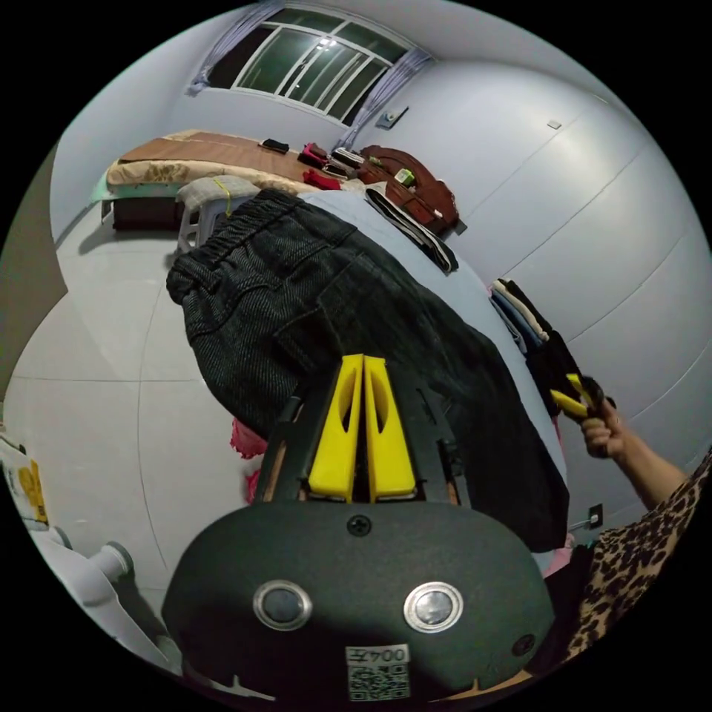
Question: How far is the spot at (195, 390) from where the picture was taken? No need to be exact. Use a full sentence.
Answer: Relative to the camera, the spot at (195, 390) sits at a depth of 0.75 meters.

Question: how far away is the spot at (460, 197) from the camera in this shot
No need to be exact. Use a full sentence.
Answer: Seen from the camera, the spot at (460, 197) lies at a depth of 1.36 meters.

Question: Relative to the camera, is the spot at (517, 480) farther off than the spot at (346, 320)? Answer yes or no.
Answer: yes

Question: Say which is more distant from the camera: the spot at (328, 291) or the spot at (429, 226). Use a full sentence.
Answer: For the spot at (328, 291) versus the spot at (429, 226), the deeper object is the spot at (429, 226).

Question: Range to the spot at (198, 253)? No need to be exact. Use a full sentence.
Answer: Looking through the camera, the spot at (198, 253) is about 0.15 meters away.

